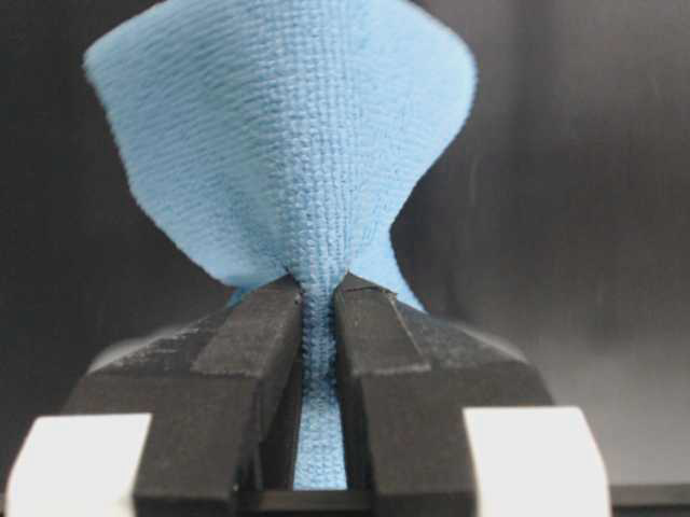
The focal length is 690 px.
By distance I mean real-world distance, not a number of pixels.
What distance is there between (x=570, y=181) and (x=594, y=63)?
0.061 meters

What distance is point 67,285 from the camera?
1.201 feet

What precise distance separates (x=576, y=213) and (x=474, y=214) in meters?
0.052

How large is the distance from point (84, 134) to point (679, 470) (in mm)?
362

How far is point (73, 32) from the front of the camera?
356mm

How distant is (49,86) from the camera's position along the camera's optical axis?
35.9 centimetres

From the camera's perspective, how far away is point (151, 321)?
0.365 meters

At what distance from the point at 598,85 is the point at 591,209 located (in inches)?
2.47

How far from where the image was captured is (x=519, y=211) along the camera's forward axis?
352 millimetres

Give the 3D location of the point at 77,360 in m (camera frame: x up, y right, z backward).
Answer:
(-0.057, -0.137, -0.368)

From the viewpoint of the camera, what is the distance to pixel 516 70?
0.346 meters

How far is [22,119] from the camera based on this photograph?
0.362 meters

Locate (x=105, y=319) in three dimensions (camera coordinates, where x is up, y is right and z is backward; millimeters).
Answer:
(-35, -122, -366)

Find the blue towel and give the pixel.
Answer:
(292,151)

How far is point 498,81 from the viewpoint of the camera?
346mm
